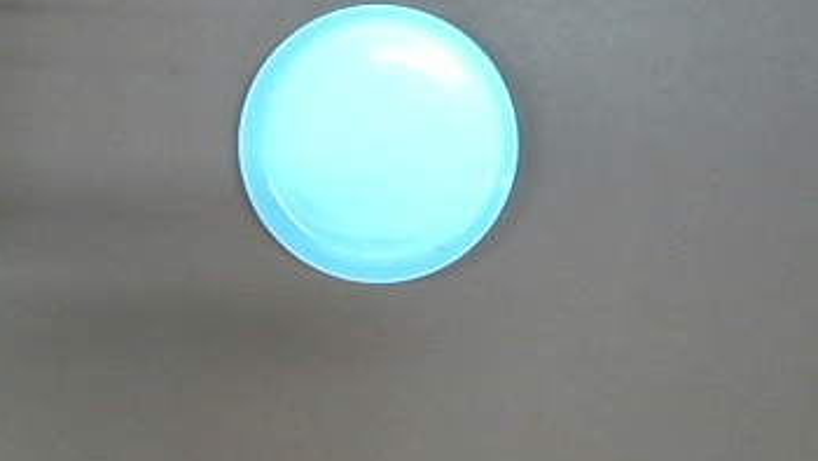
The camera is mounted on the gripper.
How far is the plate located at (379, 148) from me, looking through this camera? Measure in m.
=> about 0.612 metres
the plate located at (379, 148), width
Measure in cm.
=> about 18.7 centimetres
